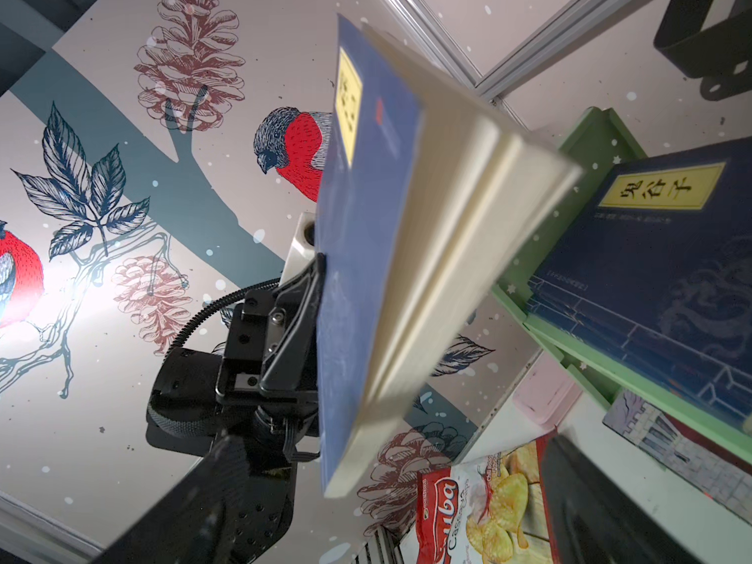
Query: how far r the fingers from the blue book at x=707, y=274
Result: 20.0 centimeters
